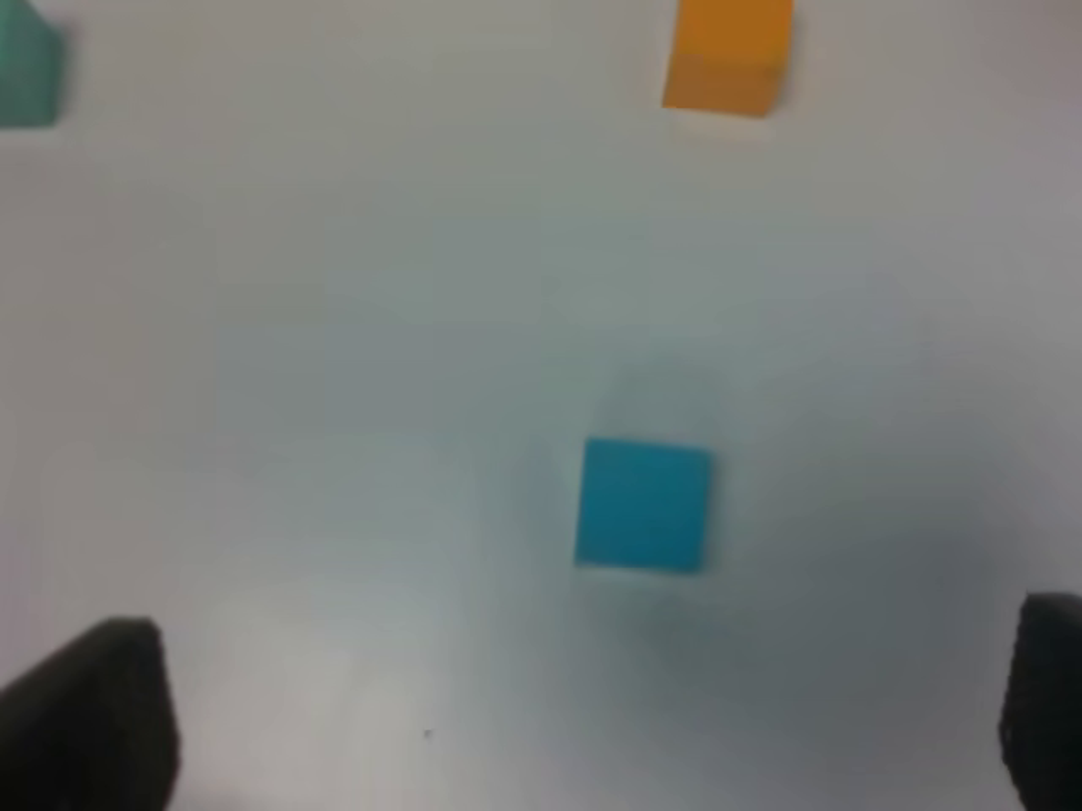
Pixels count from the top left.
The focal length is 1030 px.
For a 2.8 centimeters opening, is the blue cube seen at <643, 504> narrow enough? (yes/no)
no
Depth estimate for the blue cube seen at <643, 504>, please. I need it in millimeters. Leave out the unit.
334
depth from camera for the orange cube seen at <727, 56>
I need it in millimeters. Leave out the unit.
375
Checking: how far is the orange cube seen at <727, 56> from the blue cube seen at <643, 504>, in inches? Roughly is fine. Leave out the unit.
7
